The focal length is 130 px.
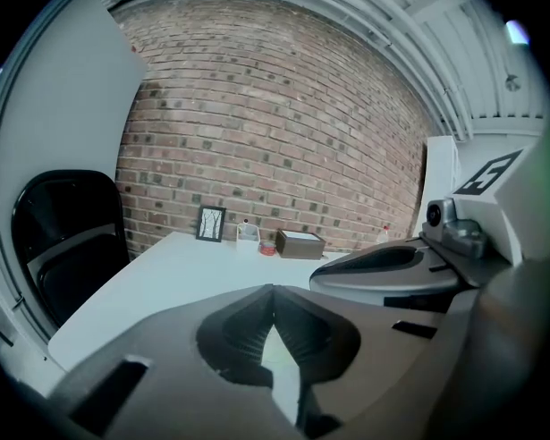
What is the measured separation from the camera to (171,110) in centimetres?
40.3

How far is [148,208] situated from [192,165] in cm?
29.3

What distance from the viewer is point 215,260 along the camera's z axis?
42.6 cm

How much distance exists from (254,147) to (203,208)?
1.138 feet

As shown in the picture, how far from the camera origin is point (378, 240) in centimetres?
67.7

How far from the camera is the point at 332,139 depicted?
2.000 ft

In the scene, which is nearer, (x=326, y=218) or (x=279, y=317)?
(x=279, y=317)

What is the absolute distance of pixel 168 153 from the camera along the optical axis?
0.453m

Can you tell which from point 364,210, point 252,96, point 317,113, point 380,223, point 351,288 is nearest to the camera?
point 351,288

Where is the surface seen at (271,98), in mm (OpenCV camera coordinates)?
(-14, -559, 496)

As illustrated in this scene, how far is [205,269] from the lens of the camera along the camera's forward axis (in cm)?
36.4

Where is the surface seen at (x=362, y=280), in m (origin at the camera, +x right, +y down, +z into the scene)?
(0.057, 0.039, 0.075)

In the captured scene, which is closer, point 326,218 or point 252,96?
point 252,96

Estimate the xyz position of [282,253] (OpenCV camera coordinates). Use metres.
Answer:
(0.030, 0.141, 0.556)

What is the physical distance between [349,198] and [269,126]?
569 millimetres

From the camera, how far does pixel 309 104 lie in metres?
0.539

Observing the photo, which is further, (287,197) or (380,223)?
(380,223)

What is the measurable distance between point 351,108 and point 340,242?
0.810m

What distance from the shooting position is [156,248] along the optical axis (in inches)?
14.79

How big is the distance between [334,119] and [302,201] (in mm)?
482

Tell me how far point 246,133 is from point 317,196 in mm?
447

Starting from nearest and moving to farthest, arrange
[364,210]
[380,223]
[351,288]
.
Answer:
[351,288], [364,210], [380,223]

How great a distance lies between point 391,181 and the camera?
0.782m
